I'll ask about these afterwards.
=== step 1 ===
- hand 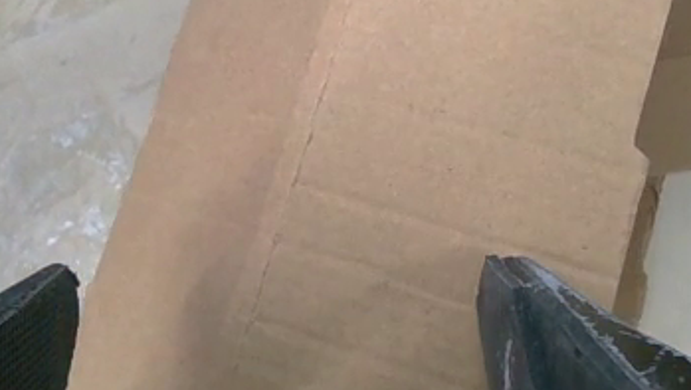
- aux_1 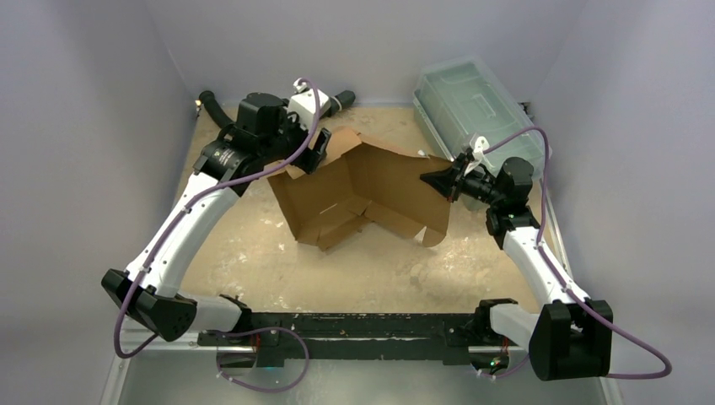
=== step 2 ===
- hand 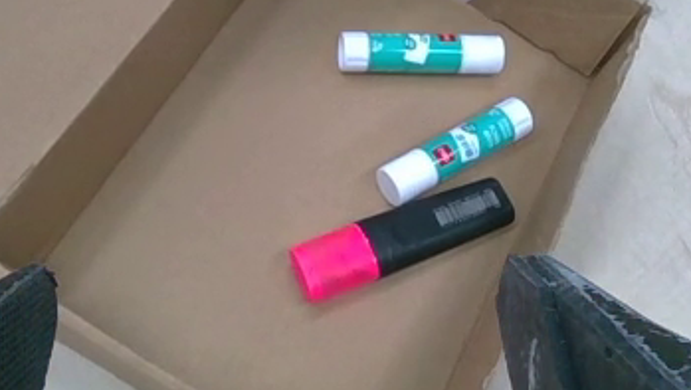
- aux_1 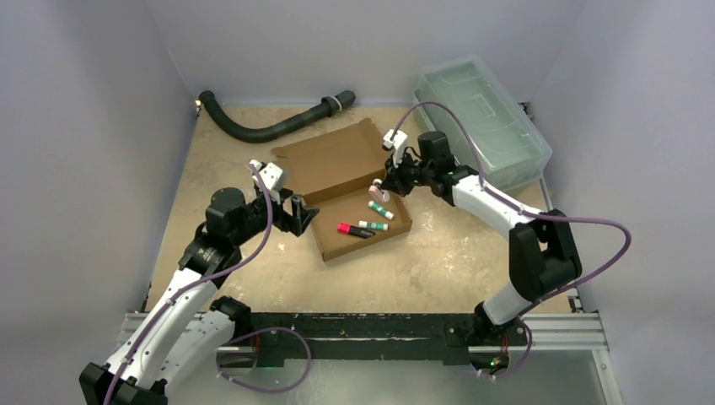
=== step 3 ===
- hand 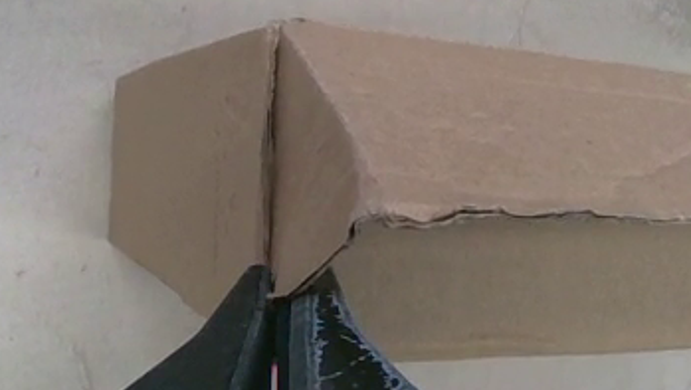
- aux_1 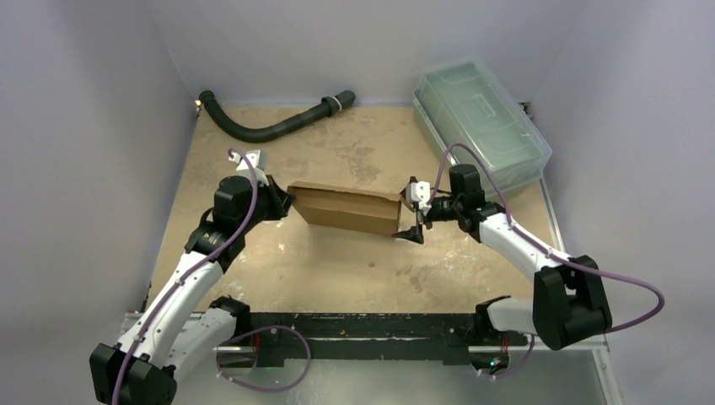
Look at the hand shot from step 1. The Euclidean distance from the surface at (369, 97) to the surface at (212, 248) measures 1.8 inches.
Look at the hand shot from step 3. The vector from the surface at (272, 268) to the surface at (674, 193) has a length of 2.7 inches.
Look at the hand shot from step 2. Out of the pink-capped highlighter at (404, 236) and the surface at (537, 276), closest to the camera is the surface at (537, 276).
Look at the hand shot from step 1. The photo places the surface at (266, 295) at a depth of 7.1 inches.
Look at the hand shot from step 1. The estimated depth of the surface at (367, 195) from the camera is 7.1 inches.
